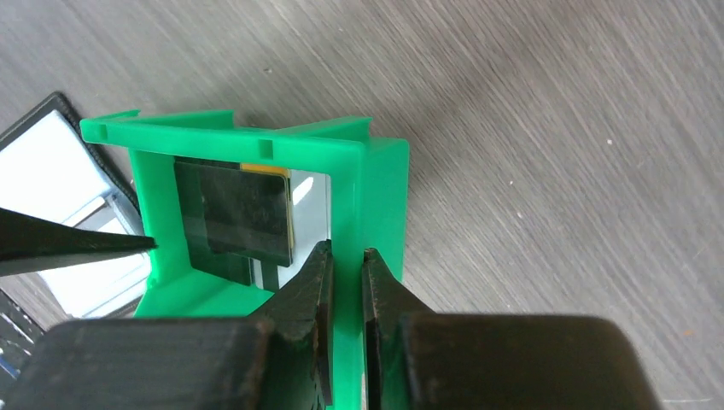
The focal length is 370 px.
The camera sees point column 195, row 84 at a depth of 24 centimetres.
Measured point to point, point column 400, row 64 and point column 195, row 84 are 13 centimetres apart.
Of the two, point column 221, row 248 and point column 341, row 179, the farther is point column 221, row 248.
